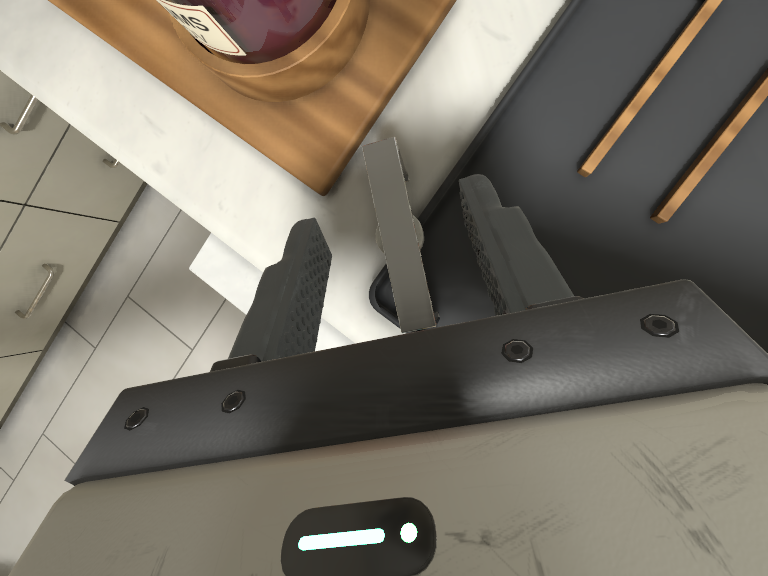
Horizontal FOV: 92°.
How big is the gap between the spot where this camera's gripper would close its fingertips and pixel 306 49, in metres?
0.108

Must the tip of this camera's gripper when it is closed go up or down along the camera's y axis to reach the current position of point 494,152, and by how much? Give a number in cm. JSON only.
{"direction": "up", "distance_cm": 4.8}

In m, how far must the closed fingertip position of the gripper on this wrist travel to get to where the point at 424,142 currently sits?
0.091

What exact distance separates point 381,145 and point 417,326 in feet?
0.276

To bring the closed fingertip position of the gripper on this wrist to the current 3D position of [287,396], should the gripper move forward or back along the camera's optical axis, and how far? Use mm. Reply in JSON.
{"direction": "back", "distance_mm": 85}

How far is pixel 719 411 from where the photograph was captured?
4.4cm

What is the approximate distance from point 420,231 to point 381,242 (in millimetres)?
18

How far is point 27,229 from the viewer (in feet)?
3.033

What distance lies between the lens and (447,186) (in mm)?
204

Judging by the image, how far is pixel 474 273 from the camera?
0.210m

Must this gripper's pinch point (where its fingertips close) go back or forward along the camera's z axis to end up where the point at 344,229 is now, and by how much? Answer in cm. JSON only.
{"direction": "forward", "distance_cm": 7.6}

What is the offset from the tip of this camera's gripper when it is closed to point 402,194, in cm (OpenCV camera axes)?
(0.6, -1.5, 1.7)

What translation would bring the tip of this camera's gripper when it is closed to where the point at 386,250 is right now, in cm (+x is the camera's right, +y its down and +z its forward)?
(-0.2, 1.1, 1.8)

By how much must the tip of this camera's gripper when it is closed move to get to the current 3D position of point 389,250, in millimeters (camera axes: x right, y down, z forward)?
(0, 11, 17)

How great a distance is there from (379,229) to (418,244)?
1.9 cm

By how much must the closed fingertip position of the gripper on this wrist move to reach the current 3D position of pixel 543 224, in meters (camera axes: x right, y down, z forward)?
(0.085, -0.007, 0.053)

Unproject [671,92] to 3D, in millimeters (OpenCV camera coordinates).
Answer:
(149, -101, 191)

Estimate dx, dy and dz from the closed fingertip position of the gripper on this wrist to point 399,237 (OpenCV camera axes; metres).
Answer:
(0.004, 0.005, 0.017)

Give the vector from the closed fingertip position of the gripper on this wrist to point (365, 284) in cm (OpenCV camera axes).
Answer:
(-1.4, 2.6, 7.5)

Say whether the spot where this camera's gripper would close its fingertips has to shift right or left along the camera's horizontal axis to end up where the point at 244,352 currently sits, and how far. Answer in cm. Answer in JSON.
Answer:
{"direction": "left", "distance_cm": 3.9}
